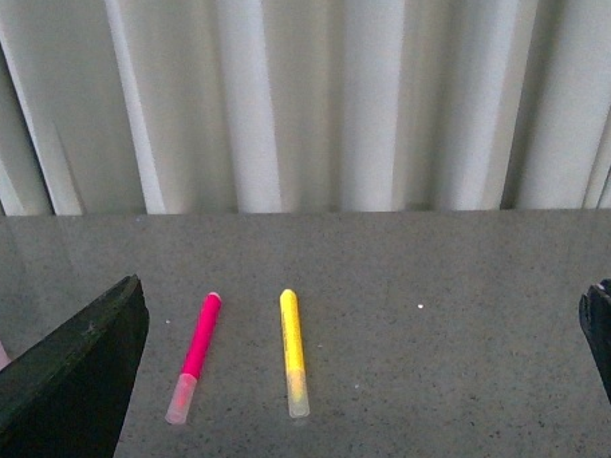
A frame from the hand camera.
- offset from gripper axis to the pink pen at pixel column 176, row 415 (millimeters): left: 113 and down: 292
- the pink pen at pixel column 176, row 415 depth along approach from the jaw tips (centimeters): 18
